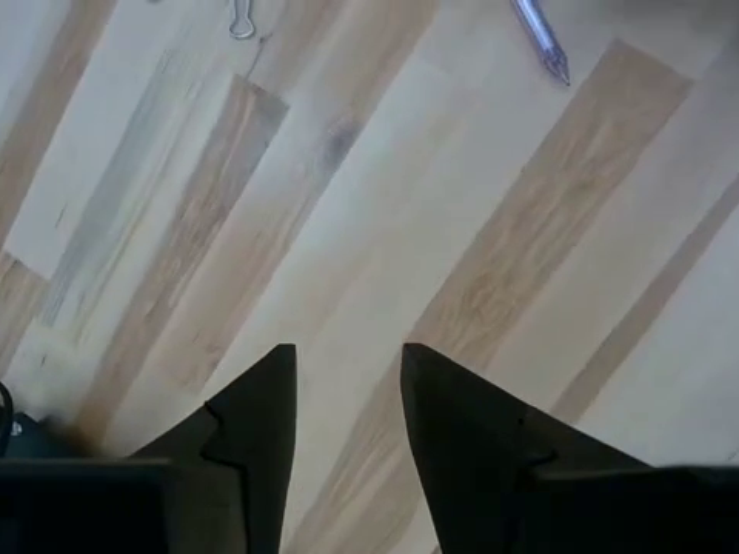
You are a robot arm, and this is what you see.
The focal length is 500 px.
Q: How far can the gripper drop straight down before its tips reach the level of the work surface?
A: 19.5 centimeters
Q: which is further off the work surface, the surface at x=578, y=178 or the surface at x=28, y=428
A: the surface at x=28, y=428
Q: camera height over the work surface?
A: 30.1 centimeters
